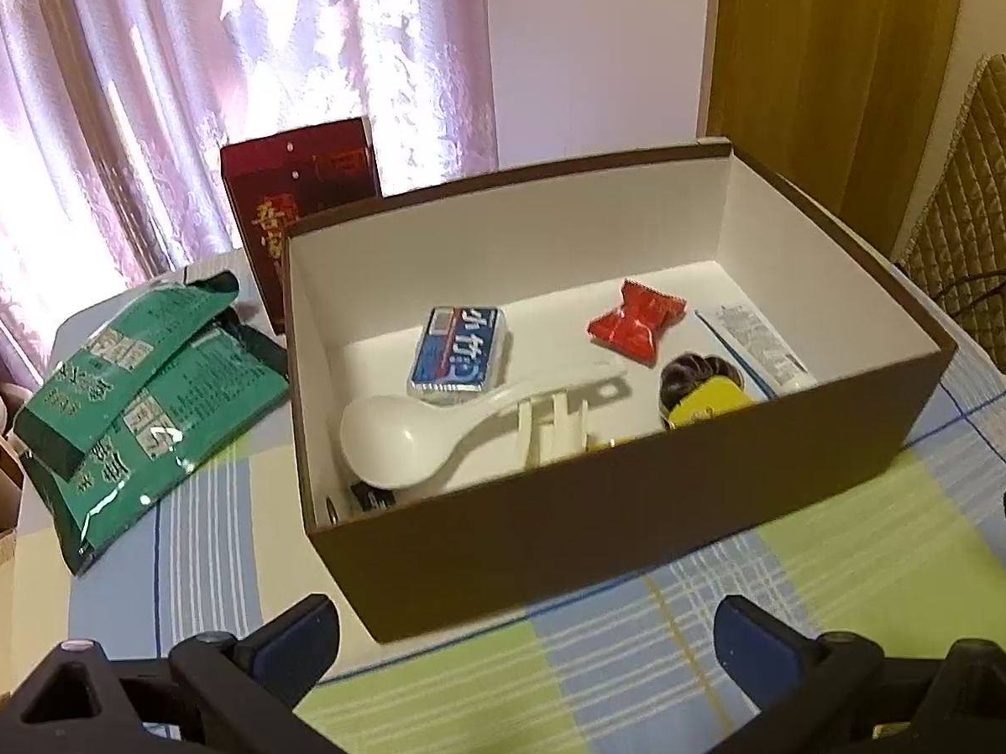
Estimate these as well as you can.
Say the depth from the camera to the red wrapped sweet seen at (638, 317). 43.3cm, roughly.
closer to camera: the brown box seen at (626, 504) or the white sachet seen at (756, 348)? That's the brown box.
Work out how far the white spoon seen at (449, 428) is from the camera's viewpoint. About 38.4cm from the camera.
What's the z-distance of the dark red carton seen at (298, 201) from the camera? Looks like 38.7cm.
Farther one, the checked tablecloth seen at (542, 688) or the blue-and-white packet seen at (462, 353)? The blue-and-white packet, by depth.
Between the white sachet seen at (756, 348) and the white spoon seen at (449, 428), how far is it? Somewhere around 23.3cm.
